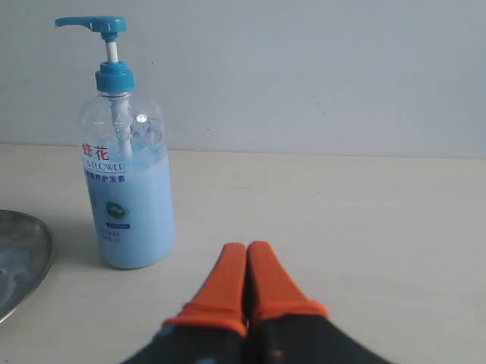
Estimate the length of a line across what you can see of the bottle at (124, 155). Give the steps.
Actual span ≈ 26.0 cm
Opposite edges: (98, 17), (146, 265)
Apparent span = √((146 - 98)² + (265 - 17)²) = 253 px
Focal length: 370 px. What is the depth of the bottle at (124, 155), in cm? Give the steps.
Distance from the camera = focal length · actual span / apparent span = 370 · 26.0 / 253 = 38.0 cm
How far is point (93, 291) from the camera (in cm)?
39.2
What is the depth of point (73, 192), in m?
0.574
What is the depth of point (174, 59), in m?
0.638
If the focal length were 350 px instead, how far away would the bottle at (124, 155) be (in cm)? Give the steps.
Distance from the camera = focal length · actual span / apparent span = 350 · 26.0 / 253 = 36.0 cm
